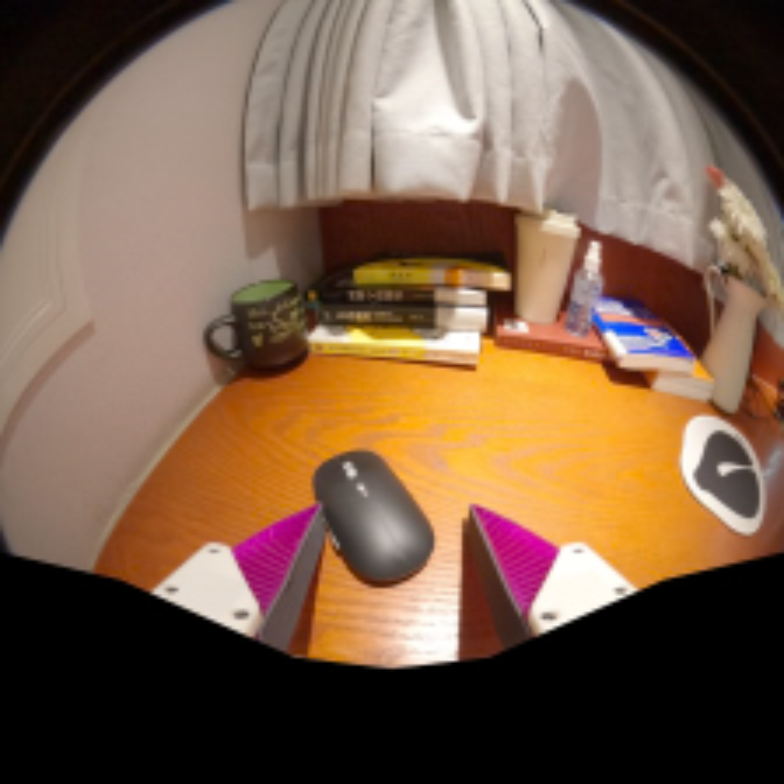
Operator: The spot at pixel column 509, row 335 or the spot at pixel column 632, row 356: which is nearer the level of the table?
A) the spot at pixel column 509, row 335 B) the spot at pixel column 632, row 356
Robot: A
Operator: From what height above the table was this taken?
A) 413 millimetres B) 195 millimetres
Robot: B
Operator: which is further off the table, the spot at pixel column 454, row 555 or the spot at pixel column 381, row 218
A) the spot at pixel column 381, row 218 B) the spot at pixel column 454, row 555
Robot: A
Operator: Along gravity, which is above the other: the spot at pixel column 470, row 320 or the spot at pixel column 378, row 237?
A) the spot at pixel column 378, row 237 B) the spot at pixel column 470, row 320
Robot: A
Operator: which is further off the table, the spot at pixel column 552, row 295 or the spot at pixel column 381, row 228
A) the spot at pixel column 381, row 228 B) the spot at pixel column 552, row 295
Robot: A
